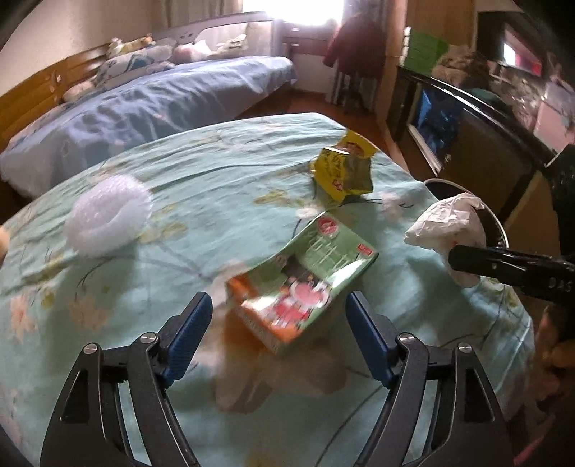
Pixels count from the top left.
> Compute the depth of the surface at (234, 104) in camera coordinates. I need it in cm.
74
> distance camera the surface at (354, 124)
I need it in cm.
169
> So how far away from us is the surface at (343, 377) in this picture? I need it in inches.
4
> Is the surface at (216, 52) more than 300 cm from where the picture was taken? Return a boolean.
false
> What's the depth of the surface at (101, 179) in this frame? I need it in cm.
23
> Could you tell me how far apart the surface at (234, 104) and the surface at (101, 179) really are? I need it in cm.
67
